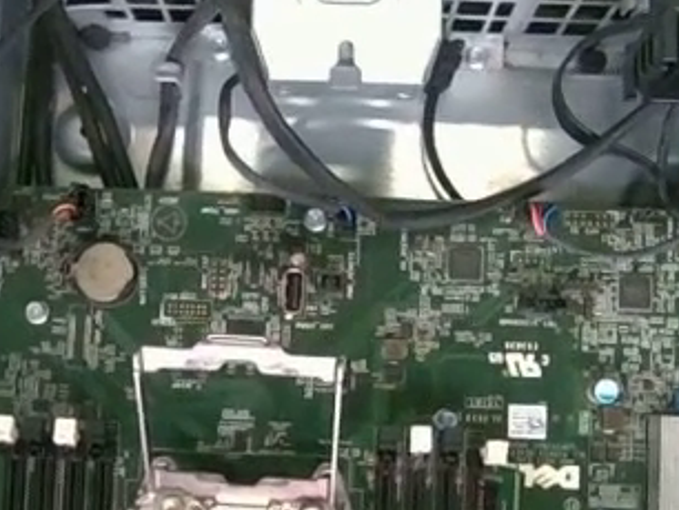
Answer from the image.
The cpu cover at pixel (x=238, y=398) appears at a camera distance of 295 millimetres.
Seen from the camera, the point at (x=32, y=267) lies at a depth of 303 millimetres.
The scene depth at the point at (x=21, y=298) is 301 millimetres.
The point at (x=629, y=307) has a depth from the camera of 303 millimetres.
